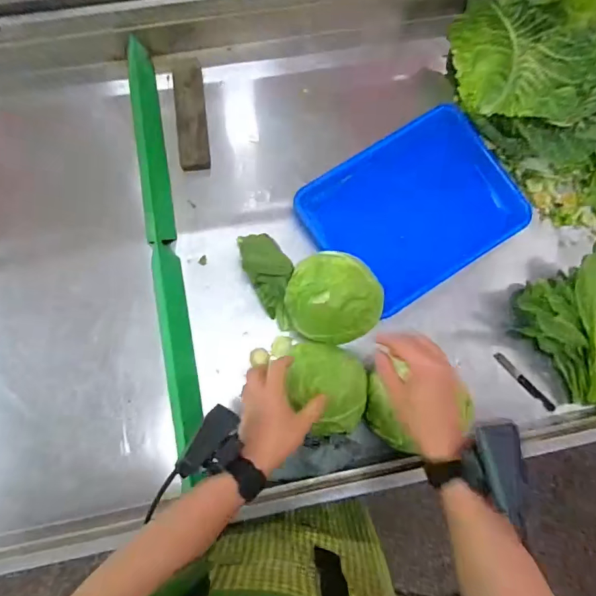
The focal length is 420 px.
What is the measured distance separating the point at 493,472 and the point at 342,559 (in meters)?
0.265

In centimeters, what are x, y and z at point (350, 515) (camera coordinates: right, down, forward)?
(7.9, 34.1, 67.7)

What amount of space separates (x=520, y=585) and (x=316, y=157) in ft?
2.034

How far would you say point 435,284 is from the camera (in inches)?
27.43

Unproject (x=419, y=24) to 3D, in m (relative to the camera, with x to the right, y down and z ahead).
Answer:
(0.261, -0.597, 0.911)

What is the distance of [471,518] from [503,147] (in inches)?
24.71

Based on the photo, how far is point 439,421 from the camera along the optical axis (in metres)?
0.410

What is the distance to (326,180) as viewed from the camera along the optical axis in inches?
26.98

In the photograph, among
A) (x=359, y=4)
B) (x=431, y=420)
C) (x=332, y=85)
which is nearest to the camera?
(x=431, y=420)

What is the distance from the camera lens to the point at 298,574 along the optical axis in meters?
0.445

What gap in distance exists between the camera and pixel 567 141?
0.688 m

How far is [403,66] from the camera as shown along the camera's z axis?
2.559 ft

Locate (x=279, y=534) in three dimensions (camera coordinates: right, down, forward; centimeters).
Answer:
(-2.6, 30.0, 54.2)

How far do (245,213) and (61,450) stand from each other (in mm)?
464

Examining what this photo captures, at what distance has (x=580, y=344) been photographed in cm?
64.0

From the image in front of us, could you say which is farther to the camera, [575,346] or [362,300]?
[575,346]

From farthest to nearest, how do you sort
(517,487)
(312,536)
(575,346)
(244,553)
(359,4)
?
(359,4) > (575,346) > (312,536) > (244,553) > (517,487)

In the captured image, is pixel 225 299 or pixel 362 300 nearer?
pixel 362 300

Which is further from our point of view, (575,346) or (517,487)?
(575,346)

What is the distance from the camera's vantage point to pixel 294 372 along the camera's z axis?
54.7 centimetres

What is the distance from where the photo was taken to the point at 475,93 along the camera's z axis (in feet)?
2.452

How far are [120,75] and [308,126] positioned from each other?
0.364 meters

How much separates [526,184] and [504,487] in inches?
22.43
